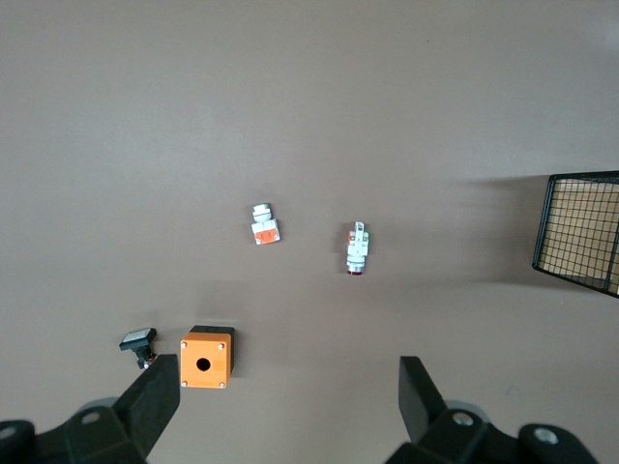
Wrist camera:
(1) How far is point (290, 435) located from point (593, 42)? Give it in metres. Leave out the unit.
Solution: 0.817
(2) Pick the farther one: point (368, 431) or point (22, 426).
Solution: point (368, 431)
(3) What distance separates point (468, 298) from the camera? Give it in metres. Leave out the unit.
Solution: 0.632
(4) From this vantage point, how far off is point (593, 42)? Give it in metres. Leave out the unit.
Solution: 0.579
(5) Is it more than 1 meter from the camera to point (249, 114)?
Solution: No.
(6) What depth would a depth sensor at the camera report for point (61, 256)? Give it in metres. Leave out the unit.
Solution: 0.617
